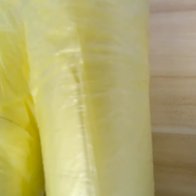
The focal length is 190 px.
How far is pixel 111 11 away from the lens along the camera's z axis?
69 mm

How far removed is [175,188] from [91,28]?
0.096 metres

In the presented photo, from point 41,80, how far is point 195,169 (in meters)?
0.099

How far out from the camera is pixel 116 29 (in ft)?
0.223

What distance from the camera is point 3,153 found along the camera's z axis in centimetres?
8.5

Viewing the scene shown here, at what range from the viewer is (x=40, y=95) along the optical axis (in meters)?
0.066

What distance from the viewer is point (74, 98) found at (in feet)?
0.197

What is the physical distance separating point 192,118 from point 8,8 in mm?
129

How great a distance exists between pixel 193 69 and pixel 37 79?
0.110 m

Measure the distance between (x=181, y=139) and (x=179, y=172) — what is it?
0.063ft

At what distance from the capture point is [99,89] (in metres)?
0.061

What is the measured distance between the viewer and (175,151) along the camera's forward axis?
0.375 ft

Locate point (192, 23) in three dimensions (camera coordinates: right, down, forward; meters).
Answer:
(0.071, -0.051, 0.149)

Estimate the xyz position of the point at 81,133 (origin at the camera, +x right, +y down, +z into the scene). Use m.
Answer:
(-0.005, 0.010, 0.057)

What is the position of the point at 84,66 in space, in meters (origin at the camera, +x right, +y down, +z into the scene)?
(-0.004, -0.009, 0.062)

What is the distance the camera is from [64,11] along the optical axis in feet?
0.218

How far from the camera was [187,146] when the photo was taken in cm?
11.4
